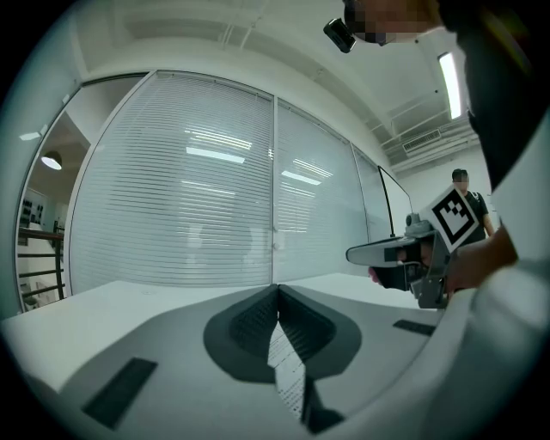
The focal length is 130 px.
Pixel (221, 215) lies at roughly 0.574 m from the camera.
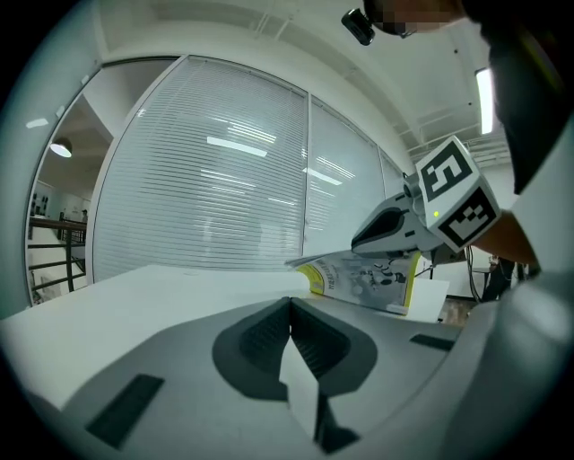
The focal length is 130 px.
Pixel (252, 286) lies at roughly 0.388 m from the camera.
